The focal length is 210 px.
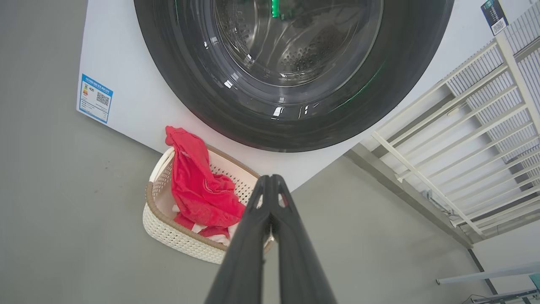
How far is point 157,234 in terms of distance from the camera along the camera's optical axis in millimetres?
384

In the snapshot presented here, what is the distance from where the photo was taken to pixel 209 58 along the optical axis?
373 millimetres

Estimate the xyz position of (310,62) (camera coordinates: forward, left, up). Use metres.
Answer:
(0.399, -0.076, 0.164)

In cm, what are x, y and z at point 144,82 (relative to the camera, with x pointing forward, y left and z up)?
(41.0, 25.4, 13.1)

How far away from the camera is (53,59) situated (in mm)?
519

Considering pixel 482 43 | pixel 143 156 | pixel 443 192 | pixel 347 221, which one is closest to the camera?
pixel 482 43

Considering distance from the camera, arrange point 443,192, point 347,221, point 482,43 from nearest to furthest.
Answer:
point 482,43 → point 347,221 → point 443,192

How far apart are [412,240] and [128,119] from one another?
5.164 feet

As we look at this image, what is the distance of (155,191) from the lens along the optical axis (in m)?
0.382

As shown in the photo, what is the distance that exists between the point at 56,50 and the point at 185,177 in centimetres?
54.8

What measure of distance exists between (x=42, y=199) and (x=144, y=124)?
22.6 centimetres

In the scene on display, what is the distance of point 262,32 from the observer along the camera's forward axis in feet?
1.251

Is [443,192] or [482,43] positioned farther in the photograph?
[443,192]

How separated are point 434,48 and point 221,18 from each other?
352 mm

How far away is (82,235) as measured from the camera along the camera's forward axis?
1.166 feet

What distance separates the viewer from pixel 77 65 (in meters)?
0.548

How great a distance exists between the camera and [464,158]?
5.007ft

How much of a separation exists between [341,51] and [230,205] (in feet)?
1.221

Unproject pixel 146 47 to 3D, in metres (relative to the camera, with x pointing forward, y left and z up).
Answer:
(0.364, 0.224, 0.181)

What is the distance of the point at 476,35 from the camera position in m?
0.331

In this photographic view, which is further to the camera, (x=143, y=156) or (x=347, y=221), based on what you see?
(x=347, y=221)

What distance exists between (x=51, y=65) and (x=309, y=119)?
0.673 m
